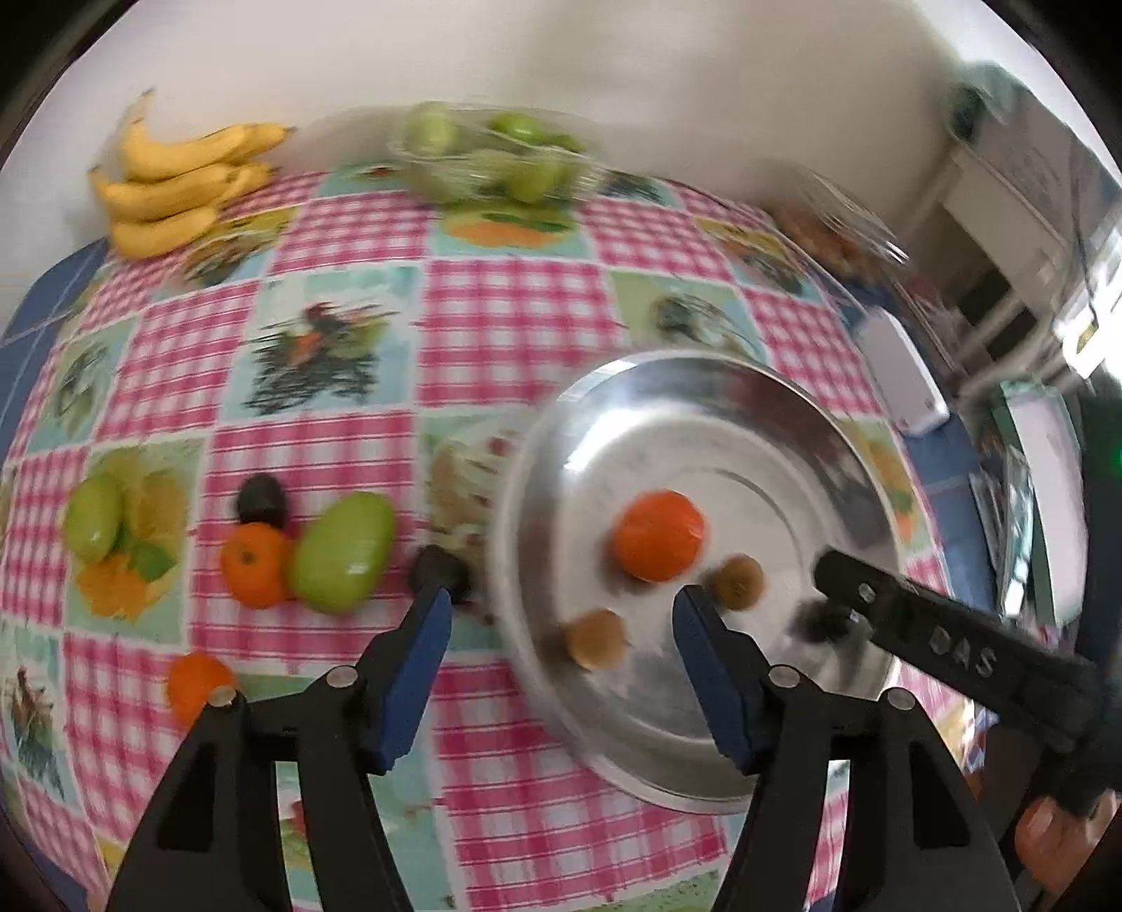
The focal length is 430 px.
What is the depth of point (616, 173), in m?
0.368
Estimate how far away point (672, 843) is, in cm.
13.9
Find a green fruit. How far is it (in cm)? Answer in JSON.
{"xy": [336, 565], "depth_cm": 14.2}
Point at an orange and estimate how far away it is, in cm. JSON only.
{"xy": [660, 530], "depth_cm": 16.9}
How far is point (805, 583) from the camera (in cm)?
20.9
